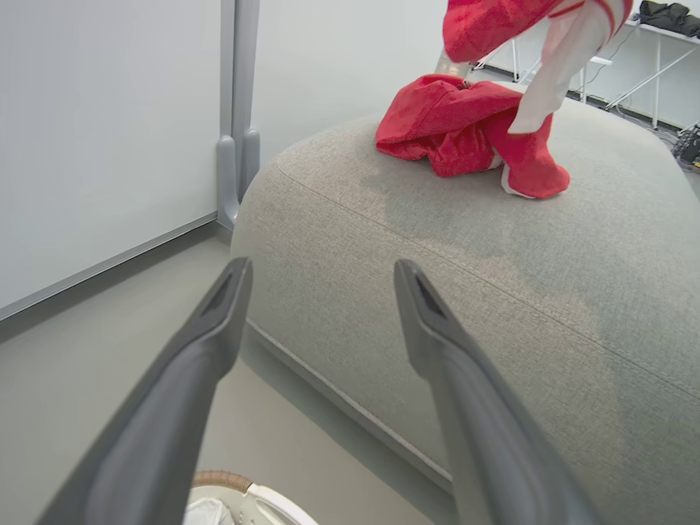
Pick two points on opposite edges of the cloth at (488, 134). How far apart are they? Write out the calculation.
True size ≈ 16.9 cm
Edge pixels: (388, 110), (547, 148)
Size in pixels = √((547 - 388)² + (148 - 110)²) = 163 px
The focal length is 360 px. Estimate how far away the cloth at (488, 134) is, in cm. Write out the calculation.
Distance = focal length × true size / size in pixels = 360 × 16.9 / 163 = 37.3 cm
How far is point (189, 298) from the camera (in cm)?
64.4
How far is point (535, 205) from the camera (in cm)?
36.0
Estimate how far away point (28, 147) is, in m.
0.42
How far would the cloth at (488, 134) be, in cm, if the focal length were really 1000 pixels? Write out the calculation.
Distance = focal length × true size / size in pixels = 1000 × 16.9 / 163 = 103.7 cm
